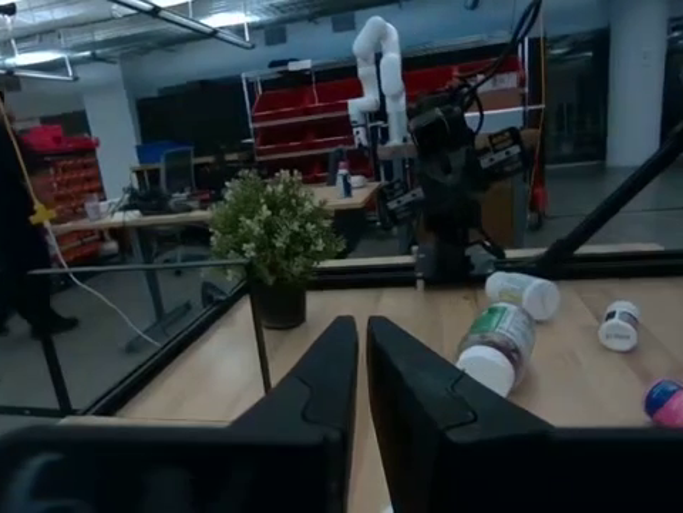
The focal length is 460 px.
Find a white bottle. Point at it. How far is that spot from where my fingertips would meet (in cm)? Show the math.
Where the fingertips would meet: pixel (368, 341), depth ≈ 11.0 cm
White bottle: pixel (527, 291), depth ≈ 56.5 cm
Forward = object depth - fingertip depth = 56.5 - 11.0 = 45.5 cm
Right of the fingertips ≈ 23.7 cm
Down from the fingertips ≈ 1.9 cm
Straight-line distance = sqrt(forward^2 + right^2 + down^2) = sqrt(45.5^2 + 23.7^2 + 1.9^2) = 51.3 cm
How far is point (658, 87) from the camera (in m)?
4.737
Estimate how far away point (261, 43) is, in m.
4.828
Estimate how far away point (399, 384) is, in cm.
7.9
